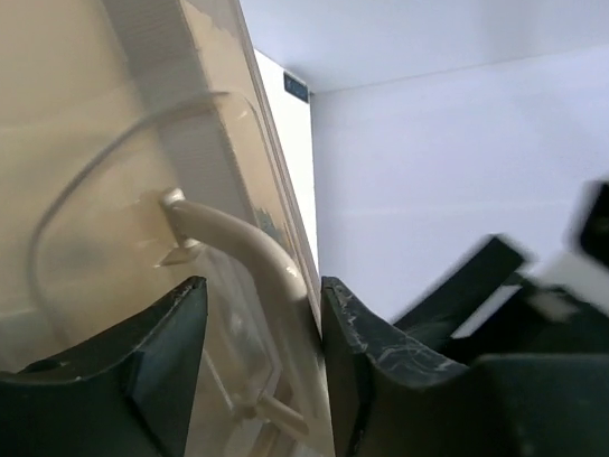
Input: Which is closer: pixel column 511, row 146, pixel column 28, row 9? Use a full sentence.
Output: Of pixel column 511, row 146 and pixel column 28, row 9, nearest the camera position is pixel column 28, row 9.
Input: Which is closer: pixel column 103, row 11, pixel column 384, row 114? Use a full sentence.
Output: Of pixel column 103, row 11 and pixel column 384, row 114, nearest the camera position is pixel column 103, row 11.
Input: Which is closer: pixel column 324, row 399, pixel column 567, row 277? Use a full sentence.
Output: Of pixel column 324, row 399 and pixel column 567, row 277, nearest the camera position is pixel column 324, row 399.
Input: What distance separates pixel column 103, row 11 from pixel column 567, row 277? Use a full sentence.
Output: The Euclidean distance from pixel column 103, row 11 to pixel column 567, row 277 measures 24.8cm.
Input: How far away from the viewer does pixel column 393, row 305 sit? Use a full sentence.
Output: From the lens, pixel column 393, row 305 is about 87.1cm away.
